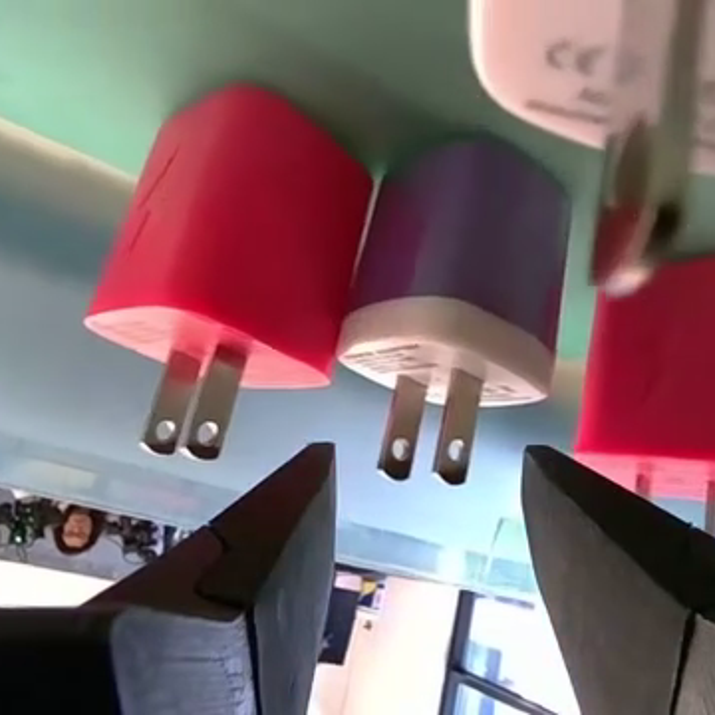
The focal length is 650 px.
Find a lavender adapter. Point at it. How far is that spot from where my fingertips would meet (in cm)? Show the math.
Where the fingertips would meet: at (447, 476), depth ≈ 11.0 cm
Lavender adapter: at (465, 269), depth ≈ 9.6 cm
Ahead = object depth - fingertip depth = 9.6 - 11.0 = -1.4 cm
Right of the fingertips ≈ 0.1 cm
Down from the fingertips ≈ -3.3 cm
Straight-line distance = sqrt(ahead^2 + right^2 + down^2) = sqrt((-1.4)^2 + 0.1^2 + (-3.3)^2) = 3.6 cm
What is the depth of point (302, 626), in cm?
6.2
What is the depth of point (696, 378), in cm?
10.9
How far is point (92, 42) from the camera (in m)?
0.09
